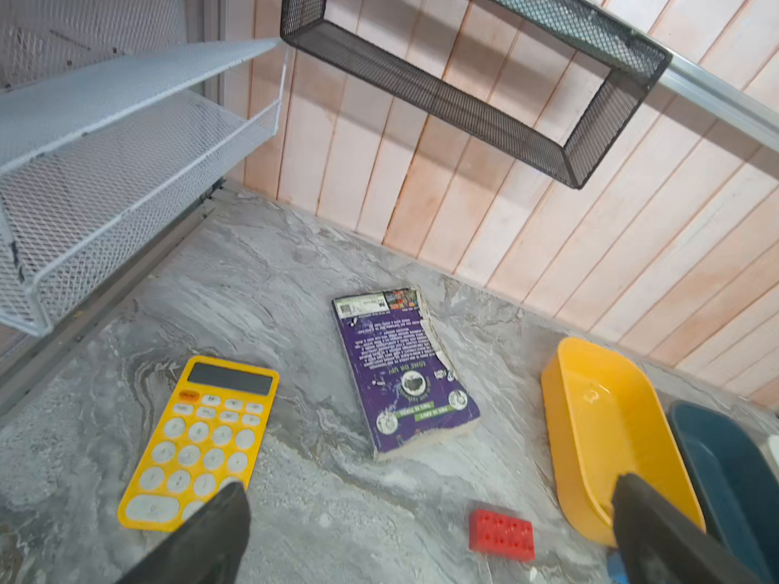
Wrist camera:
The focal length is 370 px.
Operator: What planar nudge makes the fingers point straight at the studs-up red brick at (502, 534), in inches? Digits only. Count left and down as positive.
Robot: [-2.9, 11.1]
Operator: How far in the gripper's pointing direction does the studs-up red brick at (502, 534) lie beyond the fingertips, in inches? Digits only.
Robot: 6.4
